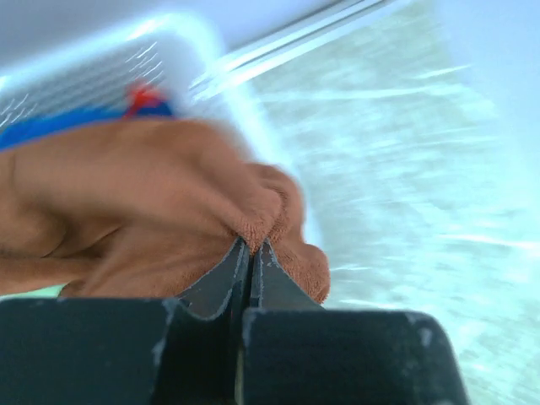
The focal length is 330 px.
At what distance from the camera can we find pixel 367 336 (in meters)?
0.03

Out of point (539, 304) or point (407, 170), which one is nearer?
point (407, 170)

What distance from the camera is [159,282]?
0.459ft

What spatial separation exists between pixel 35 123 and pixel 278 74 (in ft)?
0.91

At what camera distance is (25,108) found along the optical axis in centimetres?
27.0

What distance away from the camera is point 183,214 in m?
0.15

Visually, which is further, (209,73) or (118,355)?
(209,73)

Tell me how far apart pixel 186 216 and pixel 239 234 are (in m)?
0.03

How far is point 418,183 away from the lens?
1.576 ft

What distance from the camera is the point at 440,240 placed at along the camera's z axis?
0.49m

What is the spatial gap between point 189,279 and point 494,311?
1.820ft

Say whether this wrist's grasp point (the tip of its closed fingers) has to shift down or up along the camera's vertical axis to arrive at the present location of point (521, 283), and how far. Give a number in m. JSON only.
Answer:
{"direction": "down", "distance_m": 0.109}

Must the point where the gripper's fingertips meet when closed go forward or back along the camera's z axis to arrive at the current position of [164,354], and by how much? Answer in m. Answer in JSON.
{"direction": "back", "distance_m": 0.115}

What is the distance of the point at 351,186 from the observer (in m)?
0.45

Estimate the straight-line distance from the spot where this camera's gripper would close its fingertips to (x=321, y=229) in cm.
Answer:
29.9

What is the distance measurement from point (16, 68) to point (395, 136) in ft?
1.43

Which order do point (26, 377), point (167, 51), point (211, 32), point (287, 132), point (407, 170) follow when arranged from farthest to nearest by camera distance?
point (407, 170), point (287, 132), point (211, 32), point (167, 51), point (26, 377)

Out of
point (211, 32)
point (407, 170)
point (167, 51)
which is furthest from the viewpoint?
point (407, 170)

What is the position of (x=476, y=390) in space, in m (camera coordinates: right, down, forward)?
(0.317, 0.283, 0.498)

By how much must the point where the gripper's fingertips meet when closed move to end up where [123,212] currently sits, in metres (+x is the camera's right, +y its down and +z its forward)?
(-0.065, -0.014, 0.012)

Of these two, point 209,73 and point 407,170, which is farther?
point 407,170

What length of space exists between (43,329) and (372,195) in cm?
46.0

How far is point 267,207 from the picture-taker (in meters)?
0.14

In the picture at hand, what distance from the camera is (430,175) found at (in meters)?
0.49

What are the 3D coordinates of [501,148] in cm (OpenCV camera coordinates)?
(36.0, -8.8, 50.5)

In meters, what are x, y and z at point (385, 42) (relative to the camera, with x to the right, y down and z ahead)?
(0.168, -0.234, 0.472)

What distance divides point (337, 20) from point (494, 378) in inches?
23.17
